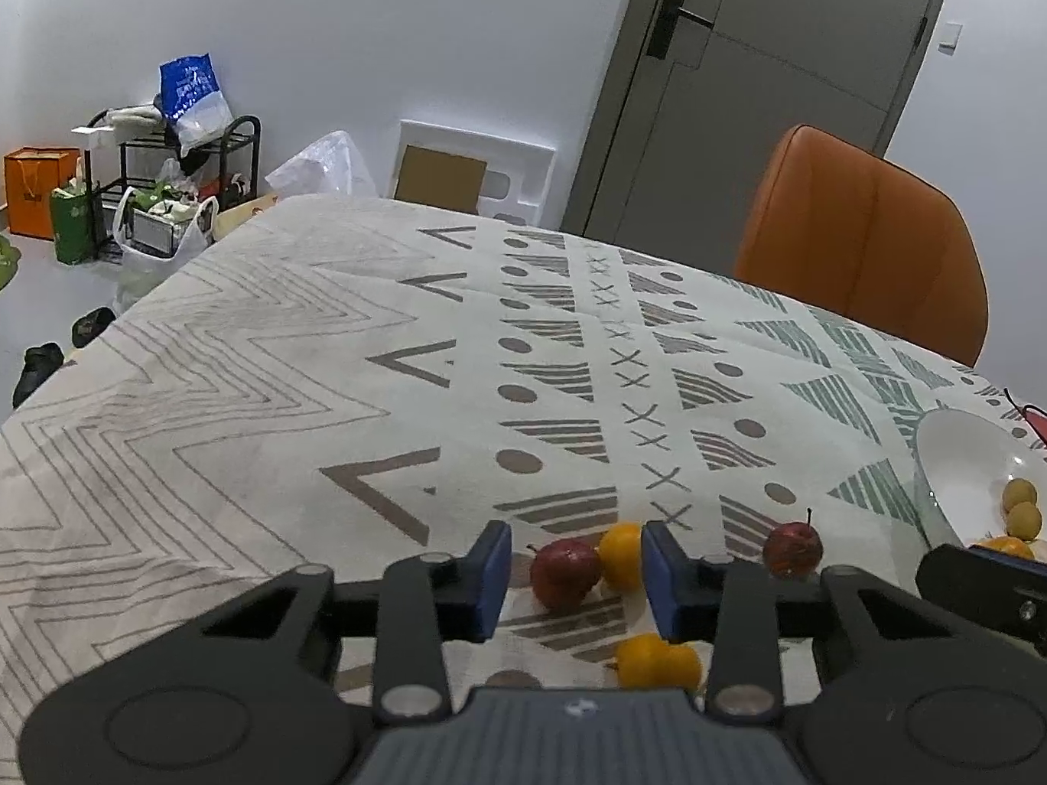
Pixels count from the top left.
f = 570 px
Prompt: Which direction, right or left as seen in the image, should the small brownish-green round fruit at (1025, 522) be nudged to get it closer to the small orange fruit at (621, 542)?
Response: left

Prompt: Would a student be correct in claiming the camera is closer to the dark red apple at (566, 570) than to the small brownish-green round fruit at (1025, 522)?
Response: yes

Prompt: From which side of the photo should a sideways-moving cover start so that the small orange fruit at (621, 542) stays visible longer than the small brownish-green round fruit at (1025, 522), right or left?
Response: right

